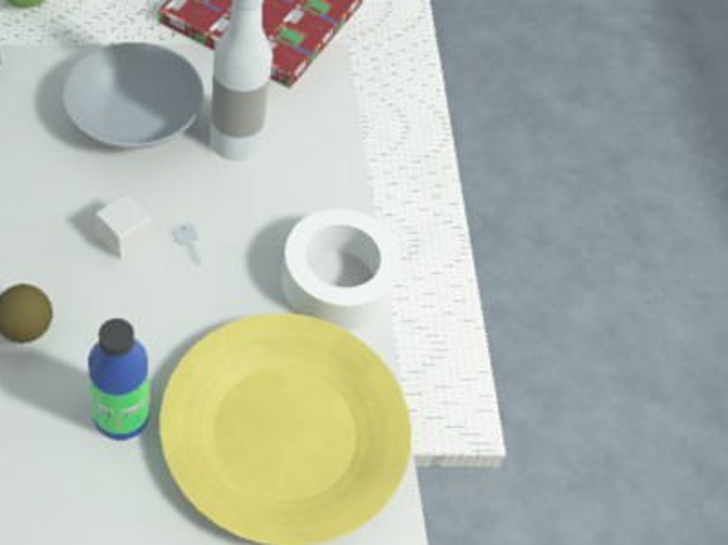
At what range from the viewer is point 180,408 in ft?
3.520

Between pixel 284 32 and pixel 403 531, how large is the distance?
599 mm

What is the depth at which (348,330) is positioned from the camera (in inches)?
45.84

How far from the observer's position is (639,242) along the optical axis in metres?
2.360

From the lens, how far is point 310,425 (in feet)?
3.604

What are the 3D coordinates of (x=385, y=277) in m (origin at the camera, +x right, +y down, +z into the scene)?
(0.019, 0.004, 1.148)

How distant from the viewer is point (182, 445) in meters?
1.054

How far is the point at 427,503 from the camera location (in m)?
1.994

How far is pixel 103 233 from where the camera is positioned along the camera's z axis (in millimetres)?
1165

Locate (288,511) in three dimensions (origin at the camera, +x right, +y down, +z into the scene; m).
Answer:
(-0.069, 0.210, 1.046)

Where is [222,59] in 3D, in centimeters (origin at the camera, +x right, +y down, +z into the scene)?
(-14.2, -21.4, 114.5)

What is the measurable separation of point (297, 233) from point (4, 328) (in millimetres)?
301

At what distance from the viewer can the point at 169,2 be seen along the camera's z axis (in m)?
1.350

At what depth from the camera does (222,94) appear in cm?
117.9
